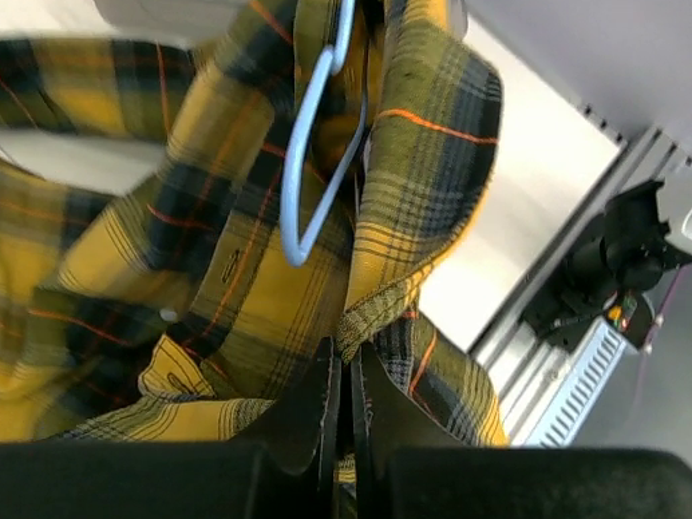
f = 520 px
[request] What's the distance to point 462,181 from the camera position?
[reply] 13.6 centimetres
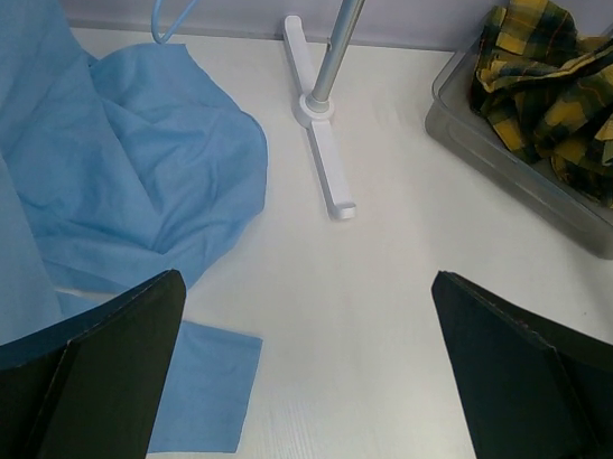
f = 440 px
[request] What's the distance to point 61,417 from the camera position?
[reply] 7.9 centimetres
